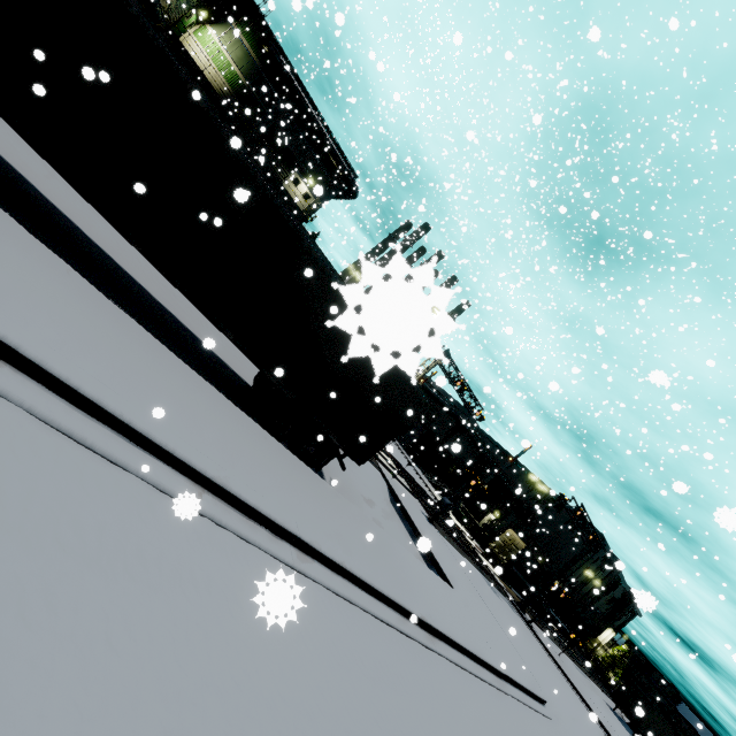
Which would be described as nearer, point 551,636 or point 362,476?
point 362,476

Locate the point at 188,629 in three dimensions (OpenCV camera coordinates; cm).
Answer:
(-166, 241, 339)

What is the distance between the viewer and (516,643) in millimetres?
18844

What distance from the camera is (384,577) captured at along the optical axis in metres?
8.08

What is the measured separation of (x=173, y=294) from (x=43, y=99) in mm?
5813

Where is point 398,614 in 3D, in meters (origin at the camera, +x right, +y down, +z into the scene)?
(0.65, 5.23, 7.80)

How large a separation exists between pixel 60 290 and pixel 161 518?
11.6 feet

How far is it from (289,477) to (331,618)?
264 cm

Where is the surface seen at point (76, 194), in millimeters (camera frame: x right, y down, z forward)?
(-8138, -4832, 10273)

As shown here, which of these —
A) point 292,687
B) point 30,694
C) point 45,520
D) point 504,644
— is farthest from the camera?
point 504,644

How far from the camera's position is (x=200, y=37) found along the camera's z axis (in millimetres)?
29406

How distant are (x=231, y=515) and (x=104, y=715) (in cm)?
272

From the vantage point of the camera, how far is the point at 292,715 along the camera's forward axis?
12.2 feet

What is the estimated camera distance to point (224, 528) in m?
4.92

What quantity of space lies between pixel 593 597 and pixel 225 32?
9777 centimetres

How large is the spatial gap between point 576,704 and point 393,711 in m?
25.0

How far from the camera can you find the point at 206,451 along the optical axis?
5391 millimetres

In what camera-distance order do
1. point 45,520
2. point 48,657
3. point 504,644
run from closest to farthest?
point 48,657
point 45,520
point 504,644

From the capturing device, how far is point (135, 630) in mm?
2979

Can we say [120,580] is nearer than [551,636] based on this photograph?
Yes

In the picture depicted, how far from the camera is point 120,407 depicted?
170 inches

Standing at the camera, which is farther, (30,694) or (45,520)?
(45,520)

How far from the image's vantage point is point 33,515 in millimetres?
2951
